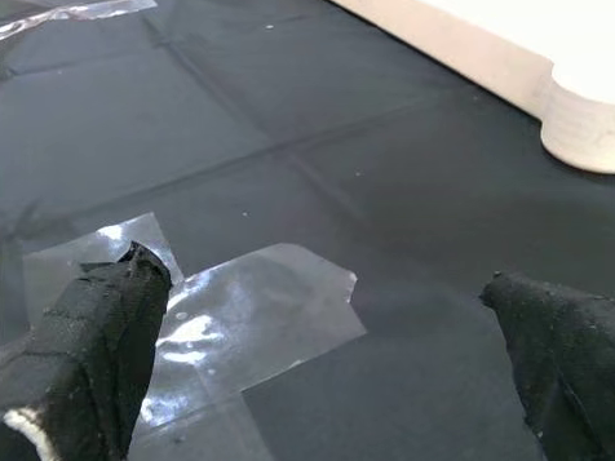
- the spot at (240,31) distance from viewpoint: 42.2 centimetres.
- the spot at (105,58) farther than the spot at (430,382) by: 22.1 centimetres.
- depth to the spot at (549,391): 8.3 centimetres.
- the spot at (30,447) camera range: 5.9 centimetres.
